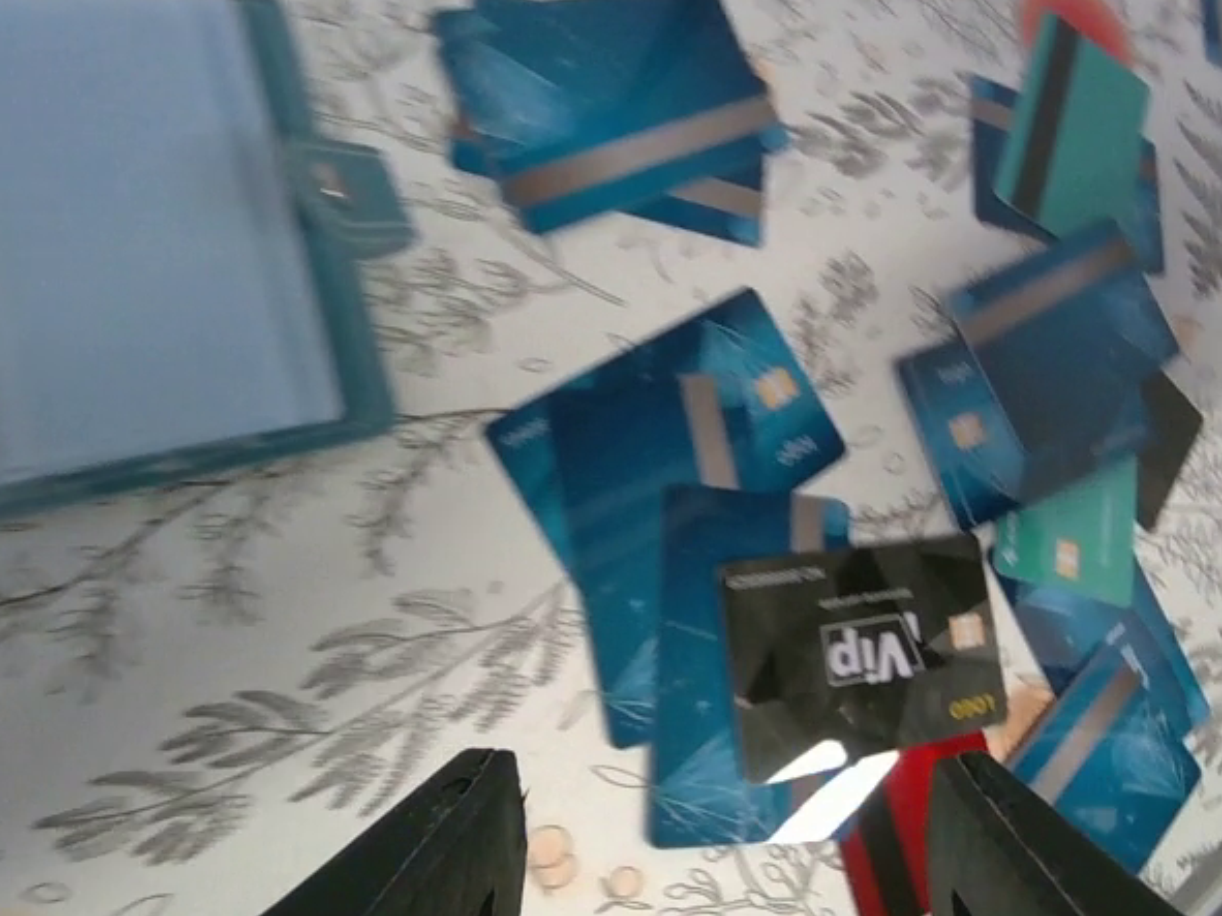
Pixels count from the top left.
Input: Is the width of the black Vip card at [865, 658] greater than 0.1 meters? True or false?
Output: false
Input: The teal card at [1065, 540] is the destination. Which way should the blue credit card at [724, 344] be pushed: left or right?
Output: right
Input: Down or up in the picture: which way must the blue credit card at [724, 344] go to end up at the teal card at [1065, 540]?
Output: down
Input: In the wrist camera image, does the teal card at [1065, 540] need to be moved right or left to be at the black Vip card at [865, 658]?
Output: left
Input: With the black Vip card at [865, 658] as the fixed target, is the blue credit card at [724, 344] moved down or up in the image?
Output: down
